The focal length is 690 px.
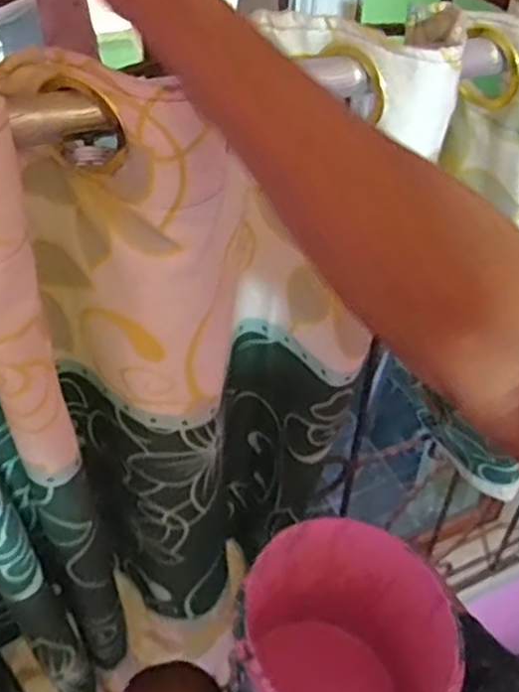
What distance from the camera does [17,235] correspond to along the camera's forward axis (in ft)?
1.003

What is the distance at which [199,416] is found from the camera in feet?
1.604

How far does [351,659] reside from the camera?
0.706 m

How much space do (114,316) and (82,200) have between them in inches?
3.18

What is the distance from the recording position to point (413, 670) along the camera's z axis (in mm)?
618

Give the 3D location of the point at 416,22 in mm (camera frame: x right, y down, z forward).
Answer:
(95, -197, 389)

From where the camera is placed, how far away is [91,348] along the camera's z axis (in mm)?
465

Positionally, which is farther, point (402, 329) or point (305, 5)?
point (305, 5)

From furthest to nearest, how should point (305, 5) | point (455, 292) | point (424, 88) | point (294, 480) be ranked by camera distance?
1. point (294, 480)
2. point (305, 5)
3. point (424, 88)
4. point (455, 292)

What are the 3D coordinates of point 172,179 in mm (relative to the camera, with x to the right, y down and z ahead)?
(-41, -81, 323)

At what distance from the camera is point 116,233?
14.31 inches

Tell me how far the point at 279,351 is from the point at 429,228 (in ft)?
1.009

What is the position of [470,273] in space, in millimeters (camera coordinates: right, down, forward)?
(82, -29, 264)

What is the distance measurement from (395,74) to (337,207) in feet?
0.410

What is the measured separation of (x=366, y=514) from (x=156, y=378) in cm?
107.6

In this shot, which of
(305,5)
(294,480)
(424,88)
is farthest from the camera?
(294,480)

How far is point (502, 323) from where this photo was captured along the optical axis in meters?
0.268

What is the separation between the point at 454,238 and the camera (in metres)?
0.262

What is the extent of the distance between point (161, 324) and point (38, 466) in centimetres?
11.3

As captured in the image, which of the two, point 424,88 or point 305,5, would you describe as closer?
point 424,88

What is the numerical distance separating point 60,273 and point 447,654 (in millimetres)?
417

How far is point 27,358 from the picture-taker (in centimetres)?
36.1
